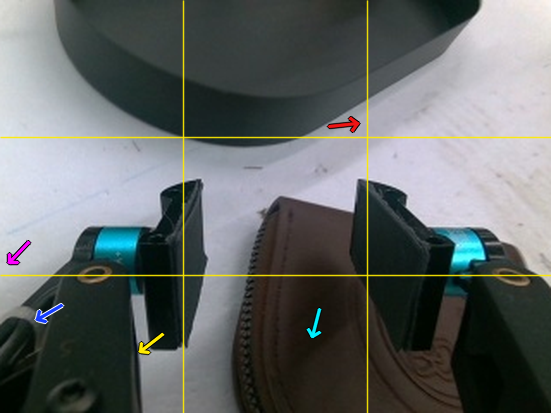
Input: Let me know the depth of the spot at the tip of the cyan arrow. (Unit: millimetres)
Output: Approximately 101 mm.
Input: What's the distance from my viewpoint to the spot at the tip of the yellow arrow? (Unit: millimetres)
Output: 108 mm from the camera.
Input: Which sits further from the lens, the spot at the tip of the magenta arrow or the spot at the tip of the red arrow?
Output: That would be the spot at the tip of the red arrow.
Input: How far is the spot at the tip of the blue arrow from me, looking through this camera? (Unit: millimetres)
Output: The depth is 65 mm.
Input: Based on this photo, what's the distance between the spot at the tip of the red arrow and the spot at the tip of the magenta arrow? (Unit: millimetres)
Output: roughly 165 mm
